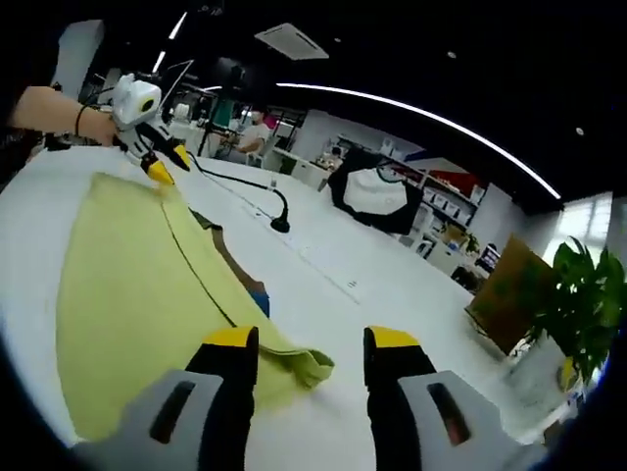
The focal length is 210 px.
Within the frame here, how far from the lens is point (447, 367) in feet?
0.66

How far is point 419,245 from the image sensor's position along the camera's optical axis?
203.6 cm

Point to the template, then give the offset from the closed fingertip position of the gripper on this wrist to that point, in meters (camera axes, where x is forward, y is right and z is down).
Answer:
(233, 265), offset (0.100, -0.101, -0.020)

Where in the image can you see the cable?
(279,222)

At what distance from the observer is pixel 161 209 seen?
0.25 m

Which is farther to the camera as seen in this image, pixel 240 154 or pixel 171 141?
pixel 240 154

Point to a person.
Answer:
[261, 123]

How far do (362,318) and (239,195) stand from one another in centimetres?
37.8

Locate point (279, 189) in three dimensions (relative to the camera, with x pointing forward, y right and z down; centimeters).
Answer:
(70.2, -10.9, -15.6)

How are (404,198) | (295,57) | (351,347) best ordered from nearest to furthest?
(351,347) < (404,198) < (295,57)

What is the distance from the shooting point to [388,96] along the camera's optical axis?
10.081 feet

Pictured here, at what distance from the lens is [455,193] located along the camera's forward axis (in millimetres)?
3785

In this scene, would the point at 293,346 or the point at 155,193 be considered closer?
the point at 293,346

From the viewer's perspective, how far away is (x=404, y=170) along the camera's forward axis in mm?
4583

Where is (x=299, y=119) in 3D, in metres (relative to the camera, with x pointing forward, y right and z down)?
(6.240, -0.398, -3.920)

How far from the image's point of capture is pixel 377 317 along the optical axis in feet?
0.86

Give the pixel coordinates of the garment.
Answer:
[136, 275]

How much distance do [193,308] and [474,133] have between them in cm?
388.4

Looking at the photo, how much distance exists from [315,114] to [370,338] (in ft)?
23.04

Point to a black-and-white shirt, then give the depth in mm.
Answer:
(372, 192), 941 mm

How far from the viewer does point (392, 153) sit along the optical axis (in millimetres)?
4782

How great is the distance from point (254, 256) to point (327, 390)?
0.19m
